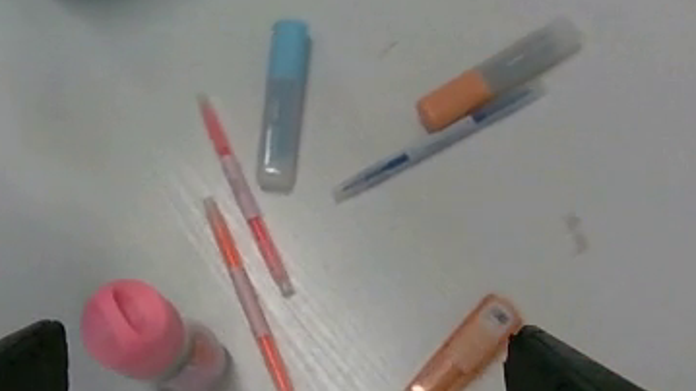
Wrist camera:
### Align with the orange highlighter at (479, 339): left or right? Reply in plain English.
Right!

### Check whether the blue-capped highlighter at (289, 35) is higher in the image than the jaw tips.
Yes.

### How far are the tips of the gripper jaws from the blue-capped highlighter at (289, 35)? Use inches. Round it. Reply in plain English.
approx 15 inches

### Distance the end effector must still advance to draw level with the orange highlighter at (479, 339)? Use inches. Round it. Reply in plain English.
Looks like 6 inches.

